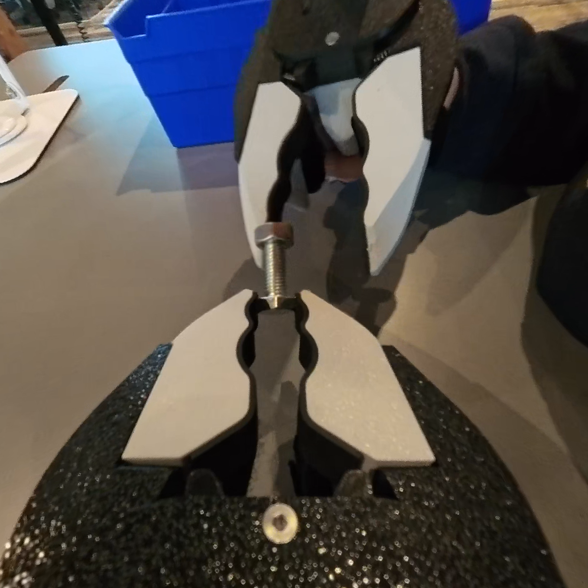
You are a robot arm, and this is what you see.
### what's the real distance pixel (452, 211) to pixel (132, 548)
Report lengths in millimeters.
It comes to 259 mm.

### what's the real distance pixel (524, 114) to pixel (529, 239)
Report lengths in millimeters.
It comes to 79 mm.

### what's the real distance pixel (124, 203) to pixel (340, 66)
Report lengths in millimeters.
It comes to 218 mm.

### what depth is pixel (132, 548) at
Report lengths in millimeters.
The depth is 42 mm.

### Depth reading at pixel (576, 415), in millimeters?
I'd say 146 mm.

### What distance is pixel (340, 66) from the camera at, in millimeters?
Close to 155 mm.

